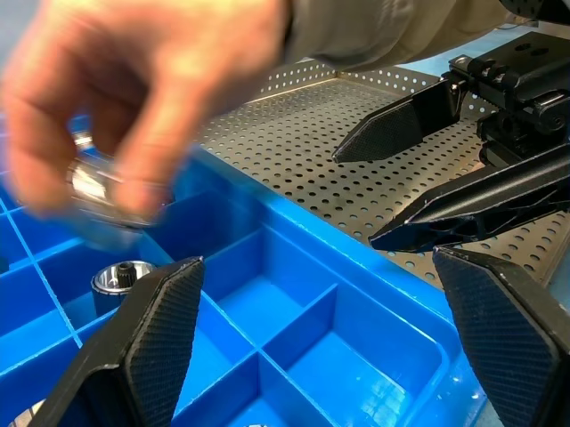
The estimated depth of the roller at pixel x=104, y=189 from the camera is 0.13 metres.
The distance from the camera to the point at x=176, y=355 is 0.08 metres.
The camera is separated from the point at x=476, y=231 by 0.12 metres.
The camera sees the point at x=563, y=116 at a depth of 0.13 metres.
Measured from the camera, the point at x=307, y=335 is 0.17 metres away.
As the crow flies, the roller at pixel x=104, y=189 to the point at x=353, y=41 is 0.14 metres.
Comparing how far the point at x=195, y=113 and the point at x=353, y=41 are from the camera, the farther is the point at x=353, y=41.
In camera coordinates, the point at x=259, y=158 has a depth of 0.39 metres.
